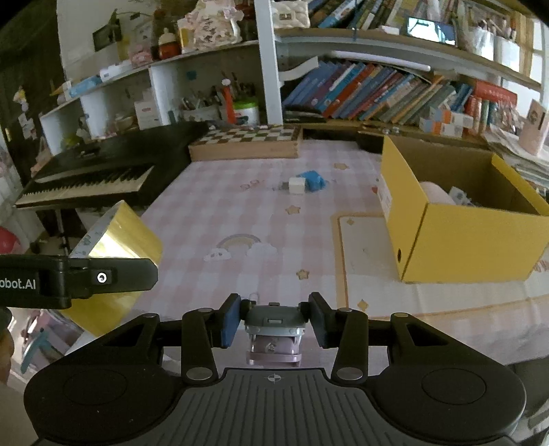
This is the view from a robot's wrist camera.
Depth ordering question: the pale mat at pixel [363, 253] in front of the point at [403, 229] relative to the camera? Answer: No
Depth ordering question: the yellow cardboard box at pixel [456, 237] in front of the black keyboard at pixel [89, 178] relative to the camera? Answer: Yes
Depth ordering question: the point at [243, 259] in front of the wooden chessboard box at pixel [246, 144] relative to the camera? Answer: Yes
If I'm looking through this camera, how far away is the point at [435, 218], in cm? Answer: 21.9
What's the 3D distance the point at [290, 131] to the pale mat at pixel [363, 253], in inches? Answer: 16.2
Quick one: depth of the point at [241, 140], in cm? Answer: 59.5
